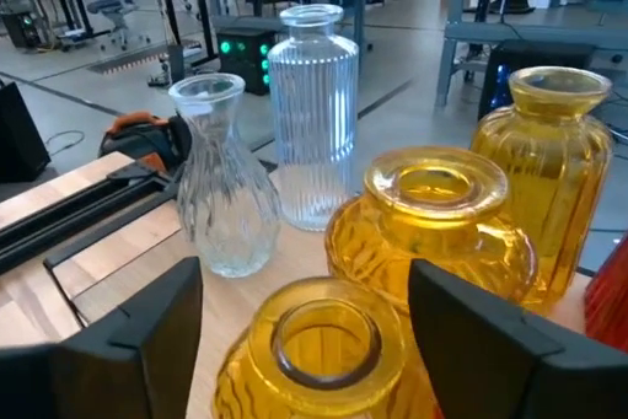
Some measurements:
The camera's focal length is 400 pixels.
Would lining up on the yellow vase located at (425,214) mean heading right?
yes
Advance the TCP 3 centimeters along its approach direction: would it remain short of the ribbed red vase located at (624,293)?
yes
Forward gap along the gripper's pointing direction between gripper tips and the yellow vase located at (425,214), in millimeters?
The remaining forward travel before the fingers are even with the yellow vase located at (425,214) is 16 millimeters.
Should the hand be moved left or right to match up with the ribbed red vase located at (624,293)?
The ribbed red vase located at (624,293) is positioned to the gripper's right.
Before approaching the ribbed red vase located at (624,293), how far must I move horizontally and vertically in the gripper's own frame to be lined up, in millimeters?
In the gripper frame, pointing the fingers straight at the ribbed red vase located at (624,293) calls for a shift of 143 millimeters to the right and 35 millimeters down.
